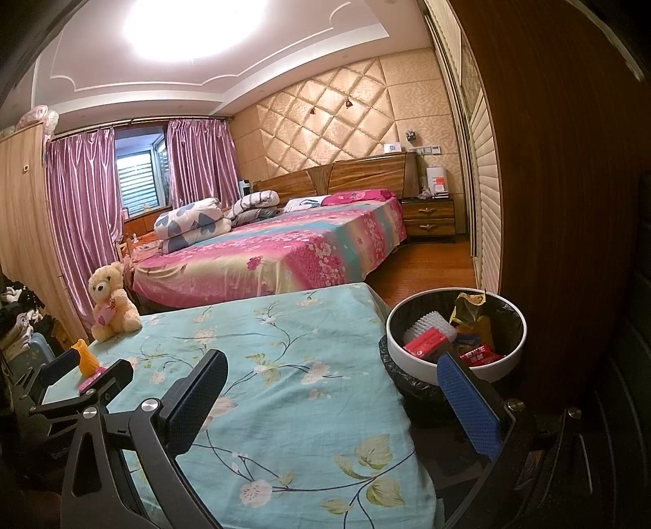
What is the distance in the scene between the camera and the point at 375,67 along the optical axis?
2.05m

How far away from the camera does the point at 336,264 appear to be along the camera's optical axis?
1168mm

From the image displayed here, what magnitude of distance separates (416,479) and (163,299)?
1637mm

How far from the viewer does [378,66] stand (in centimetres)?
203.1

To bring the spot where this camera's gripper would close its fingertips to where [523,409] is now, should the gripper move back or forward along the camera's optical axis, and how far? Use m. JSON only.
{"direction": "back", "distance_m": 0.075}

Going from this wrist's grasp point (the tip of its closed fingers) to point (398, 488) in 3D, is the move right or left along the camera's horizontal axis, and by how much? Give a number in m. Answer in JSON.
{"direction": "right", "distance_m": 0.058}

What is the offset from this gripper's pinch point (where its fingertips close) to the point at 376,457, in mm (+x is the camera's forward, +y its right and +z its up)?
(60, 43, -130)

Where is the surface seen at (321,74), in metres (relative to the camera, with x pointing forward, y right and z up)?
(2.319, -0.103, 2.495)

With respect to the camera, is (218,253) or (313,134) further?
(313,134)

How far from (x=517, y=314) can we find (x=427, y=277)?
56.25 inches

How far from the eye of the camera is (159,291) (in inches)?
53.53

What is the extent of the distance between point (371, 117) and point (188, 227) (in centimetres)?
219.4

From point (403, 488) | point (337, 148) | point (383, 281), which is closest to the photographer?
point (403, 488)

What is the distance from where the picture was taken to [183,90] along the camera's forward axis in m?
2.00

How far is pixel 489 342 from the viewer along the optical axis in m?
0.35

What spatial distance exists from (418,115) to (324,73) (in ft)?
4.12

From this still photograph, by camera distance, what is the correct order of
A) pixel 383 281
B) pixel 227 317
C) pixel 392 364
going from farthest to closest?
pixel 383 281
pixel 227 317
pixel 392 364

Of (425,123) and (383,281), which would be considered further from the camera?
(425,123)

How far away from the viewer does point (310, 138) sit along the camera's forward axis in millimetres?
2772

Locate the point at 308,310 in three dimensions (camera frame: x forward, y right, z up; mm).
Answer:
(489, -43, -62)

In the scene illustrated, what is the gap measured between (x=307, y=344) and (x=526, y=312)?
0.49 meters

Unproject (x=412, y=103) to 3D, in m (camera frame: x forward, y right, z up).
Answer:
(2.110, 0.879, 1.869)

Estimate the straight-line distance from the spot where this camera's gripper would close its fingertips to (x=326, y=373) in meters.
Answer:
0.21

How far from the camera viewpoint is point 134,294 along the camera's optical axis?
1875 mm

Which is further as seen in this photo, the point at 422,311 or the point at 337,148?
the point at 337,148

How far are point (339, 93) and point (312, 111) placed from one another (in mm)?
409

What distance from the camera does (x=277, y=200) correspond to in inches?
100.64
